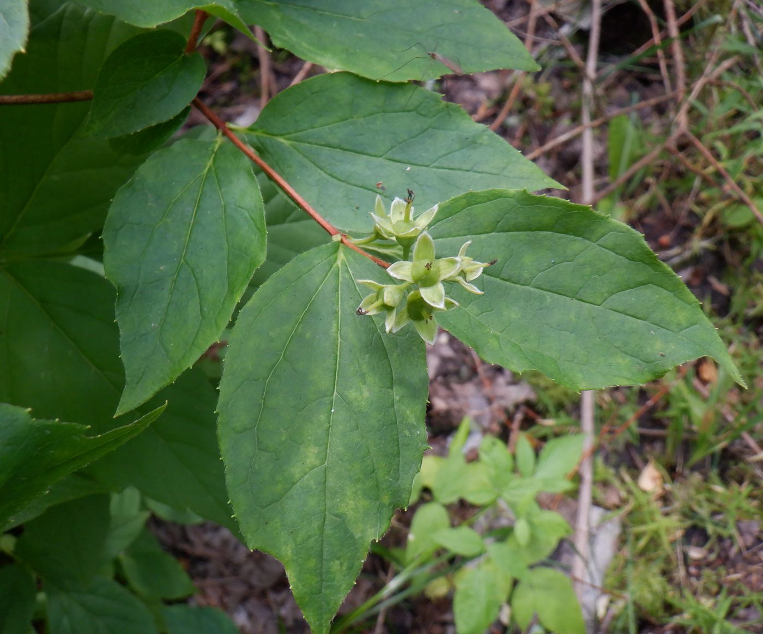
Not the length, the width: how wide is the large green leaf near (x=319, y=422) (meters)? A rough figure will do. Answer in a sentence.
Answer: In reality, the large green leaf near (x=319, y=422) is 0.04 m wide.
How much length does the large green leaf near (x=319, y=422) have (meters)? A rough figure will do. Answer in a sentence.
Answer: At full length, the large green leaf near (x=319, y=422) measures close to 0.08 m.
